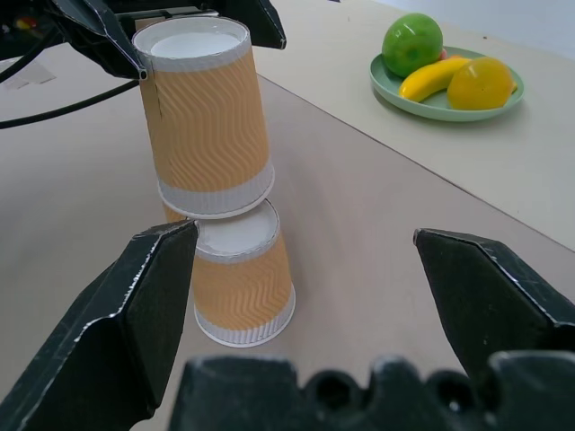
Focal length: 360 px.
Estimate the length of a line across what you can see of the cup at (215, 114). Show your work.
Real size ≈ 5.6 cm
Opposite edges: (148, 127), (260, 107)
Size in the image = √((260 − 148)² + (127 − 107)²) = 114 px
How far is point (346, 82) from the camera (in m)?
0.519
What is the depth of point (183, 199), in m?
0.187
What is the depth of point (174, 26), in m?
0.167
